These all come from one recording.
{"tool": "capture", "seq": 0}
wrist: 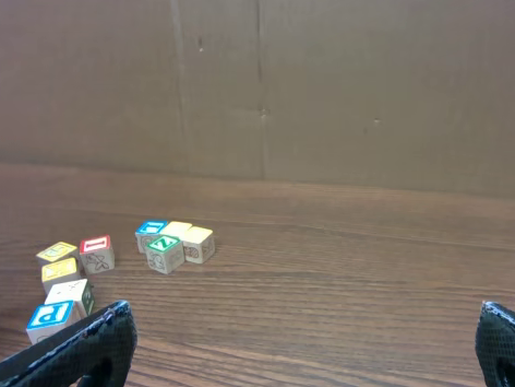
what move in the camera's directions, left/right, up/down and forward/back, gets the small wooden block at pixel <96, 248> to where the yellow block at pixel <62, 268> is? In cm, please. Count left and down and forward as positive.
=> [+1.7, +1.6, -3.3]
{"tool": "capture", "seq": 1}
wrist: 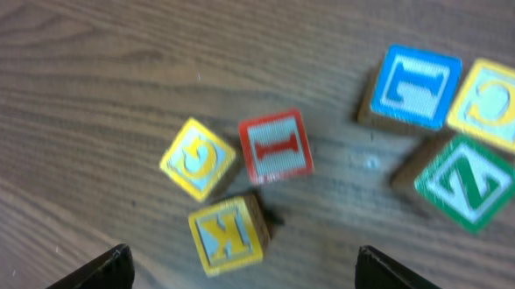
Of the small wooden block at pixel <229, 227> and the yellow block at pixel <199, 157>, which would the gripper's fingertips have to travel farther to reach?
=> yellow block
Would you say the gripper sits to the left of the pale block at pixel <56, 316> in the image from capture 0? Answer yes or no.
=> no
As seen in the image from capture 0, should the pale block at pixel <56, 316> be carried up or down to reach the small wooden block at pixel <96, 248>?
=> up
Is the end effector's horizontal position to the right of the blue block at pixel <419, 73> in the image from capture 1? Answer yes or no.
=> no
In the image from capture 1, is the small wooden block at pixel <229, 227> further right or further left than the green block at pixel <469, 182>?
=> left
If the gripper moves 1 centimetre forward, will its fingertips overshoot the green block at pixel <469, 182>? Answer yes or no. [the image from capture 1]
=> no
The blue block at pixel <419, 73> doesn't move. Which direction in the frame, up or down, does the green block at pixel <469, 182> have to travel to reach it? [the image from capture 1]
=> up
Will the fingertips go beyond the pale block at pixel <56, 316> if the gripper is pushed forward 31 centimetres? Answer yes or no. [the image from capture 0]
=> yes
